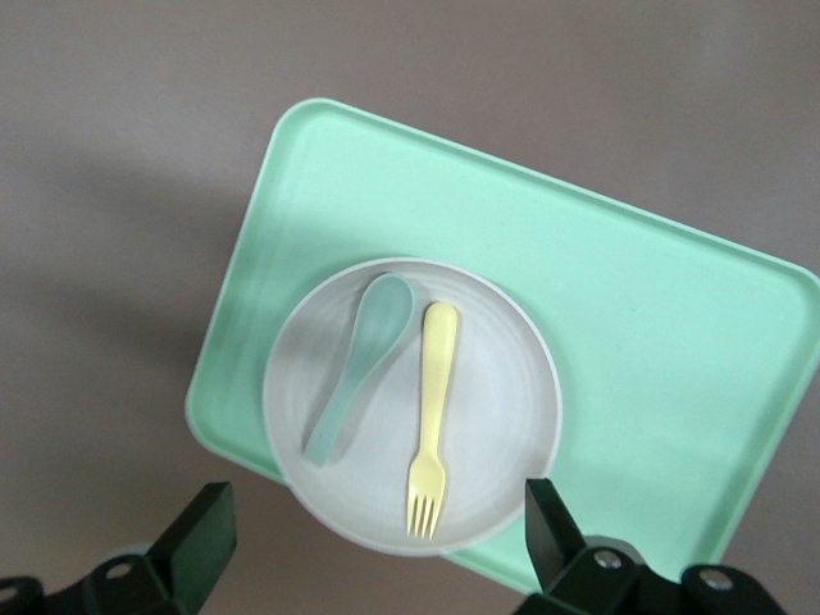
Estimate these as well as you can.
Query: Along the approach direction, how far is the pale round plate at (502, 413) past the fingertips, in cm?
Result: Looks like 17.0cm.
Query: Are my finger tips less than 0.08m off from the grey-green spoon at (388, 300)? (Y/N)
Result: N
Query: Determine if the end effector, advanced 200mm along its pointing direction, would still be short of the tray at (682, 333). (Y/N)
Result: N
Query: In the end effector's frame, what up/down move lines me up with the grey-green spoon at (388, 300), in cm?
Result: The gripper should go 4.6cm up.
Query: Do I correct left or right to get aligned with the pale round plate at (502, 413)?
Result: Right.
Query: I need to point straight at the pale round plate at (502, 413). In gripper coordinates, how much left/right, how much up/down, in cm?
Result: You'd move 7.3cm to the right and 3.1cm down.
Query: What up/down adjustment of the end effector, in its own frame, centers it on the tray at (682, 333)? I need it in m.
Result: The gripper should go 0.026m up.
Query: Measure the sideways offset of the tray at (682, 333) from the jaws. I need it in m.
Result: That's 0.186m to the right.
